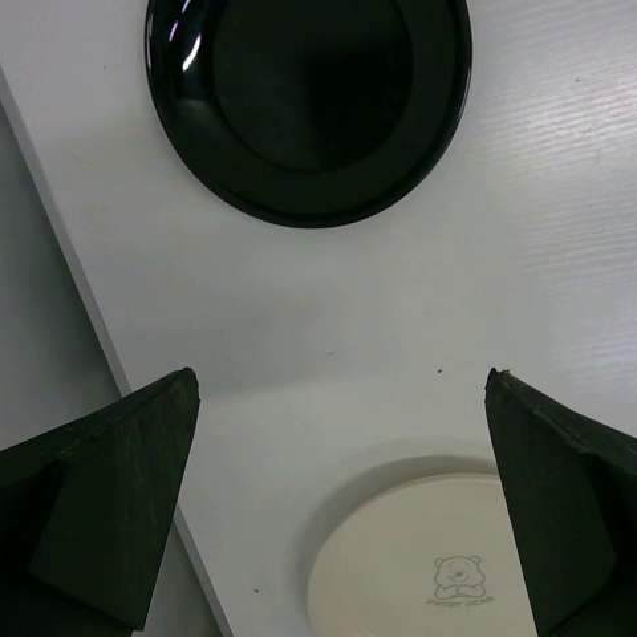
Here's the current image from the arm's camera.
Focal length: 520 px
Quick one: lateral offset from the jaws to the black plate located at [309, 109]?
left by 0.7 inches
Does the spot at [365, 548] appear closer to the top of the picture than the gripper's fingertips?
no
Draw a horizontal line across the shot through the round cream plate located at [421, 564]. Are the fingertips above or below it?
above
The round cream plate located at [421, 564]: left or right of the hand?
right
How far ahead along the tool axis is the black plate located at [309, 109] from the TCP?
6.2 inches
